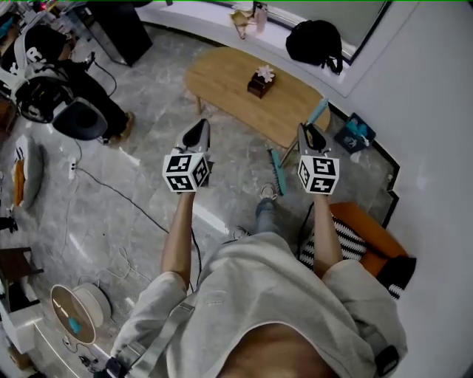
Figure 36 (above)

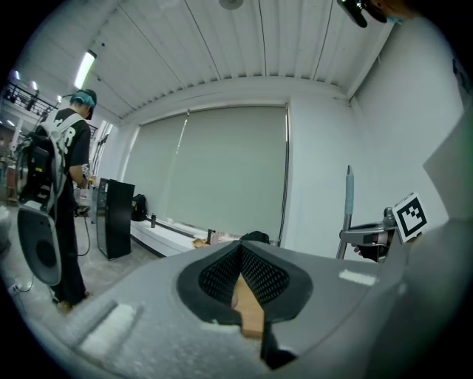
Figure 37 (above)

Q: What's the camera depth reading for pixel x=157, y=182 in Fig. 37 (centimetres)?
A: 169.2 cm.
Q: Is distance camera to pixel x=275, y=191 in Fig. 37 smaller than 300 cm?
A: Yes.
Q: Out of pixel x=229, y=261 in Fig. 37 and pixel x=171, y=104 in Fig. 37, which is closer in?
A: Pixel x=229, y=261 in Fig. 37.
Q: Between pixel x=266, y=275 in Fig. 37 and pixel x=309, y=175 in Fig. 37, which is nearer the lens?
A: Pixel x=266, y=275 in Fig. 37.
